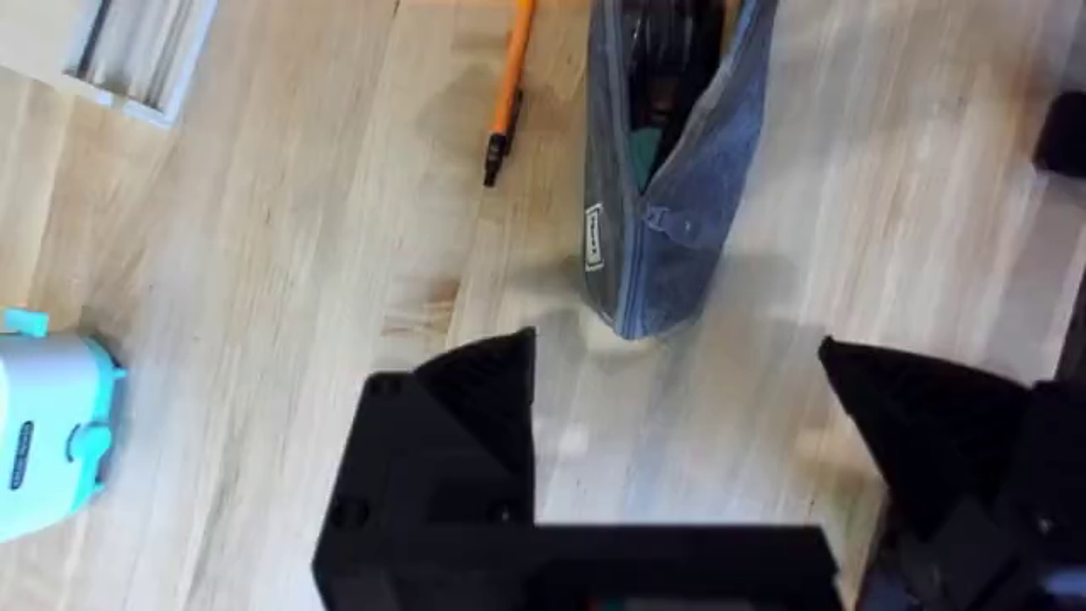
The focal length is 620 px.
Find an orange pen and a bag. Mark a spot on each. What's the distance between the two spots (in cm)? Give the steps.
Orange pen: at (506, 111), depth ≈ 40.3 cm
Bag: at (662, 202), depth ≈ 30.7 cm
Difference in the image plane ≈ 11.3 cm
Depth difference = 40.3 - 30.7 = 9.6 cm
Straight-line distance = √(difference in the image plane² + depth difference²) = √(11.3² + 9.6²) = 14.8 cm
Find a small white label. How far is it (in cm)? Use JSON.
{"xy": [594, 248], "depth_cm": 36.0}
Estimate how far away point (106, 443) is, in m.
0.455
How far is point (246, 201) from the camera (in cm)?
43.8
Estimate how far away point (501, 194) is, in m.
0.409
